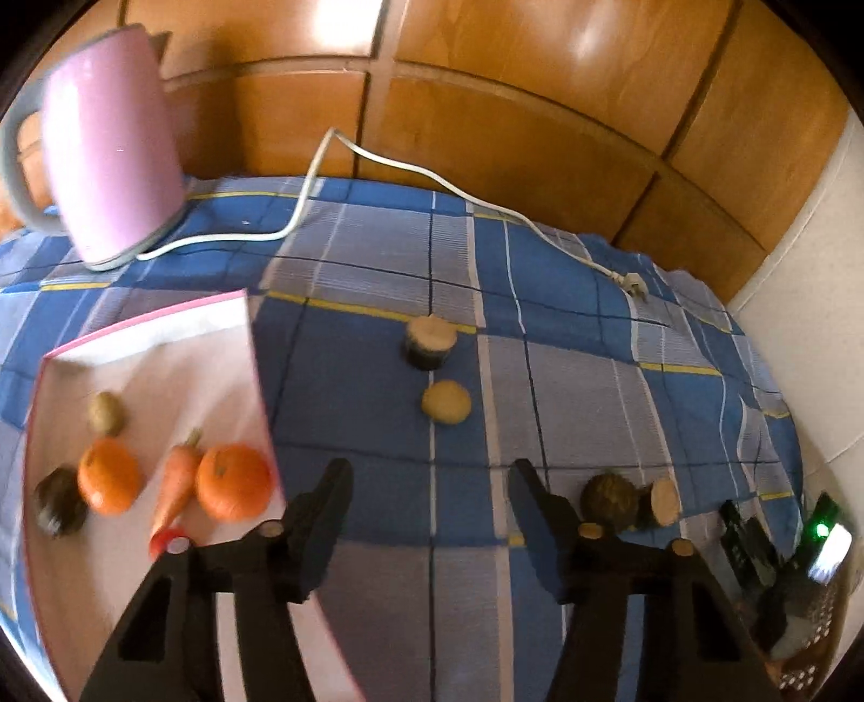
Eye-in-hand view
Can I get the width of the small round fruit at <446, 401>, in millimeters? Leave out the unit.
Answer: 30
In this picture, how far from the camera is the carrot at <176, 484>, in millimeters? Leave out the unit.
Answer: 126
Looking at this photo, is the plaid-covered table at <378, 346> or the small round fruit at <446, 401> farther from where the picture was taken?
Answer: plaid-covered table
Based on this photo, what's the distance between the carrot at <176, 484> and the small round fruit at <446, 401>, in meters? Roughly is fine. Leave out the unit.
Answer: 0.16
